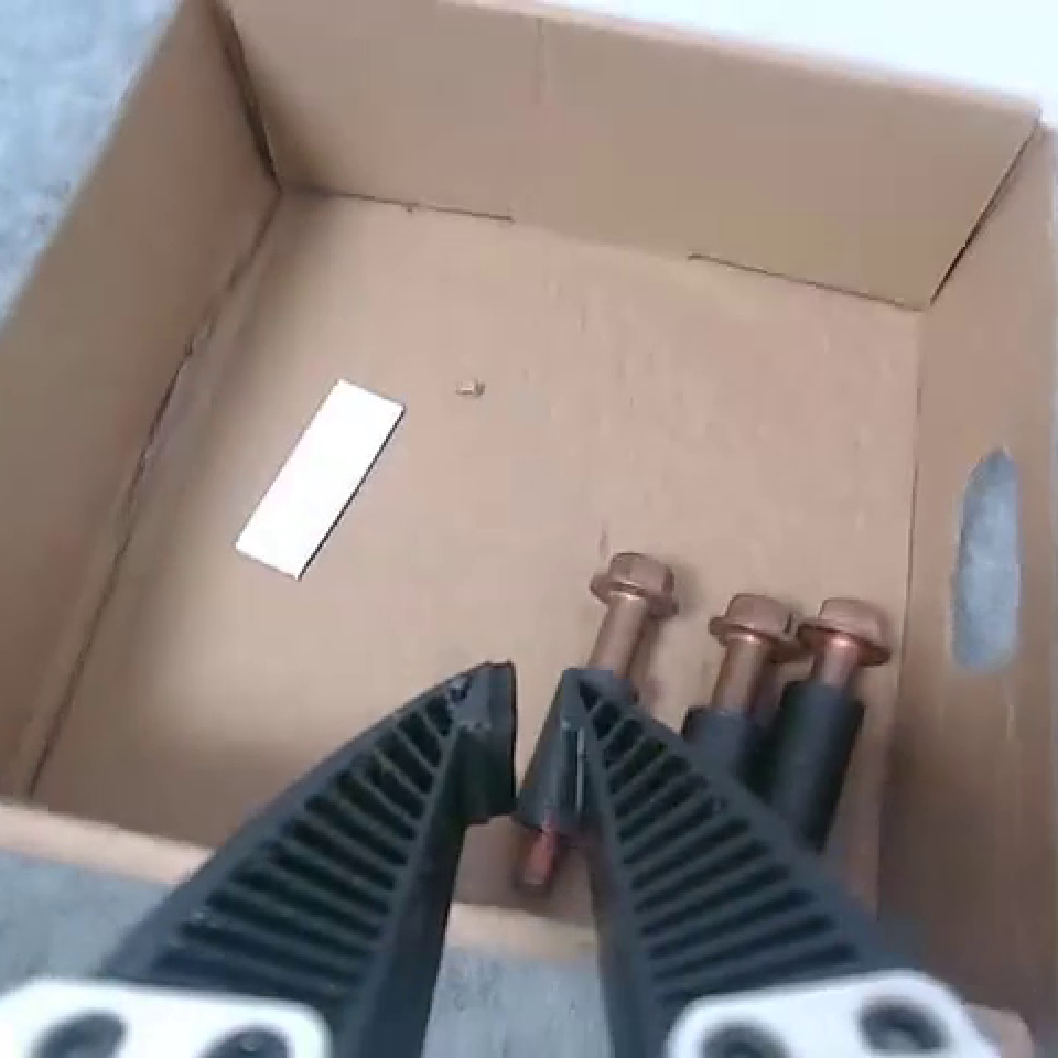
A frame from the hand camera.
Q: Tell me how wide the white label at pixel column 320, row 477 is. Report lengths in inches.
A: 0.8in
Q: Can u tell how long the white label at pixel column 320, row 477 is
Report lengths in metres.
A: 0.051m
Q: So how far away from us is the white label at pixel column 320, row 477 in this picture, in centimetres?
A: 24.0cm
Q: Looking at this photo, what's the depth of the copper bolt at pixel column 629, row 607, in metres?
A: 0.224m
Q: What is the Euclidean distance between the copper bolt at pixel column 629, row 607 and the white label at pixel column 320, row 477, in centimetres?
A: 8.1cm
